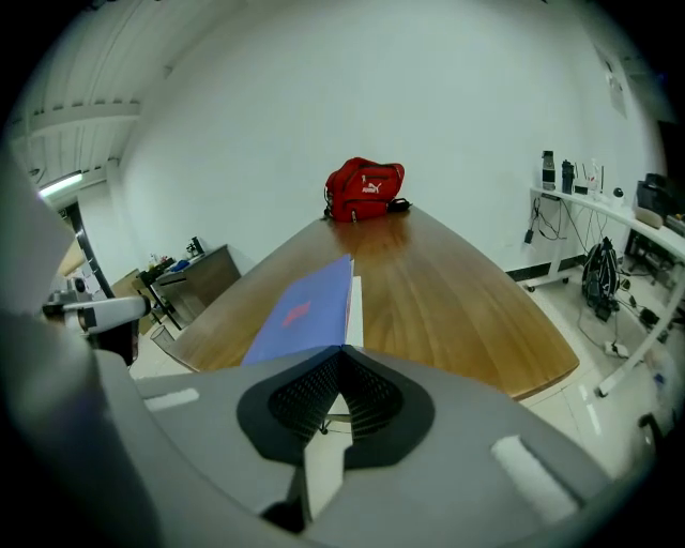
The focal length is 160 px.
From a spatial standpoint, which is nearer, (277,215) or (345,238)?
(345,238)

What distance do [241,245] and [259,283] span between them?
3.528ft

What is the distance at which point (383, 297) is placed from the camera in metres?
0.229

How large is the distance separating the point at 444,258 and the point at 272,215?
1097 millimetres

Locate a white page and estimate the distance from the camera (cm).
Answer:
(355, 305), 22.9 cm

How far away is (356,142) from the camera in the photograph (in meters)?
0.753

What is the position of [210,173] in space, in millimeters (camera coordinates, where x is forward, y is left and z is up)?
(933, 1034, 762)

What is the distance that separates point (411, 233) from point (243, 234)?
1.250 metres

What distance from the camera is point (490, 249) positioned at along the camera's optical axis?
35.19 inches

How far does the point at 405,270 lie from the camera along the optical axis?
0.894 ft

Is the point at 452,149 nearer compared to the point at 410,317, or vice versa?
the point at 410,317

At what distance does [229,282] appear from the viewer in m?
1.256

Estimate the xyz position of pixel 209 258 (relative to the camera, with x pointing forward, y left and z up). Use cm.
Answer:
(108.2, 107.7, 10.6)

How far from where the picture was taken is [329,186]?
0.763 m

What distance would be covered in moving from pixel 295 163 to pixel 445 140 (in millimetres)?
875

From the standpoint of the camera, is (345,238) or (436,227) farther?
(345,238)

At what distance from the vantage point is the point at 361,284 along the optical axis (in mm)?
271

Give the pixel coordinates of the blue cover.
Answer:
(299,310)

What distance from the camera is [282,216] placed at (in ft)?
3.413
